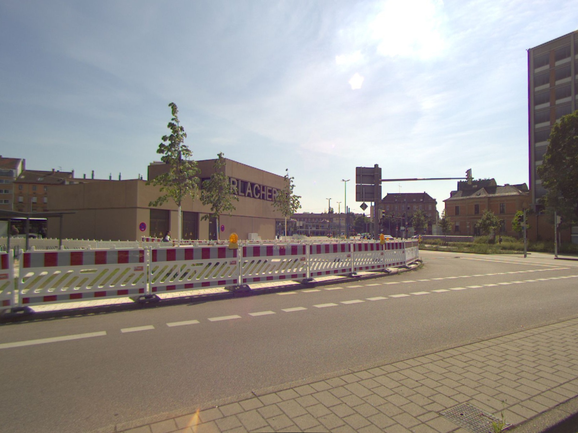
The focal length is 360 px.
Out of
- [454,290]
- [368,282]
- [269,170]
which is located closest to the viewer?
[454,290]

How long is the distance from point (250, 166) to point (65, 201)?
51.0 feet

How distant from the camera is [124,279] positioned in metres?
11.9

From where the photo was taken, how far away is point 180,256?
7895 mm

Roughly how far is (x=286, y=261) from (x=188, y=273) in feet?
19.2

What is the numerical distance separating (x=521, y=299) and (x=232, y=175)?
2687 cm

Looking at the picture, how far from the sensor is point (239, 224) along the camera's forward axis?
32.6 meters

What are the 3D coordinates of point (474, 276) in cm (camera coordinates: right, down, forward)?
(587, 181, 1115)

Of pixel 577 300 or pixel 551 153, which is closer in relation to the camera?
pixel 577 300

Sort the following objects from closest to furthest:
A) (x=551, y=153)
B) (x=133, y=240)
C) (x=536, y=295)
1. (x=536, y=295)
2. (x=133, y=240)
3. (x=551, y=153)

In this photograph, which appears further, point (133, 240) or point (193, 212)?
point (193, 212)

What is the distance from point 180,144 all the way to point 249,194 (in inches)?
839

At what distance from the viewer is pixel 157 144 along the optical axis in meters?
12.2

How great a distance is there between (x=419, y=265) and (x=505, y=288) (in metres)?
7.29

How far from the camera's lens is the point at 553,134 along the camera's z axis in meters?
43.0

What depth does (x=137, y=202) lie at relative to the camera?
22.3 m

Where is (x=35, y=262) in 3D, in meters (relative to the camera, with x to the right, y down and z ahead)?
(-4.53, 0.79, 6.40)

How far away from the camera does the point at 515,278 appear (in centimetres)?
1062

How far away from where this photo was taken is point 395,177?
25305 mm

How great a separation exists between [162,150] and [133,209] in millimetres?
10978

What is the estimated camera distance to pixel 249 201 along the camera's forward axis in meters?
34.1

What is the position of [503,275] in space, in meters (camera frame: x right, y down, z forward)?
(7.01, 1.85, 11.52)

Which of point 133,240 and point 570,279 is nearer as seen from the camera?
point 570,279
